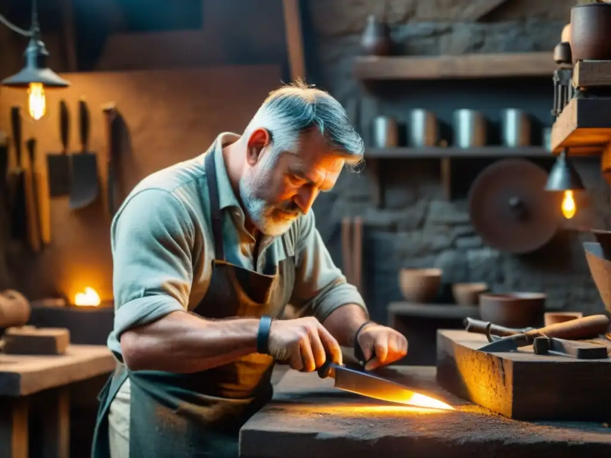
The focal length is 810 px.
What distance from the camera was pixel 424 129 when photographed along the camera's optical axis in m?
5.74

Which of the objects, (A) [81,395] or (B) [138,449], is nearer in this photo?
(B) [138,449]

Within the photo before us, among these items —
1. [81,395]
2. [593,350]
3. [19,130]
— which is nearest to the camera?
[593,350]

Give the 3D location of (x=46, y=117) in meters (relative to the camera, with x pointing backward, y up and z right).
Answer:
(-6.12, 0.85, -1.96)

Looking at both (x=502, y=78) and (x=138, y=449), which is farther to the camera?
(x=502, y=78)

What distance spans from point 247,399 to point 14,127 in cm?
430

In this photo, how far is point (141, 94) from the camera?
6.05 m

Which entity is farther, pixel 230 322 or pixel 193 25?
pixel 193 25

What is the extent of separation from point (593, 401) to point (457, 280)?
3.83 m

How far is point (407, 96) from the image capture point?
238 inches

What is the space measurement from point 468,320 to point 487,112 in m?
3.55

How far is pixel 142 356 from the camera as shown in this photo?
2.23 metres

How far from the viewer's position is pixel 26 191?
6098 mm

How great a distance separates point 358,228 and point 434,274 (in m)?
0.67

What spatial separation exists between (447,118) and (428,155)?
43cm

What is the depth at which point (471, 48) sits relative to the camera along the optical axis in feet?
19.6

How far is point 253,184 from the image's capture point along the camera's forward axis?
8.34ft

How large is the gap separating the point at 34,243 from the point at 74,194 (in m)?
0.50

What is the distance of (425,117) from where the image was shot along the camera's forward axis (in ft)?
18.8

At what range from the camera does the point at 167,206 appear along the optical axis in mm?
2400

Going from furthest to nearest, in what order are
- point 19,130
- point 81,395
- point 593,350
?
point 19,130 → point 81,395 → point 593,350

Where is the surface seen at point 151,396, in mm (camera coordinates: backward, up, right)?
(-2494, -515, -474)

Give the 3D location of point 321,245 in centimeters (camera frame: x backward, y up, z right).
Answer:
(-304, -6, 6)
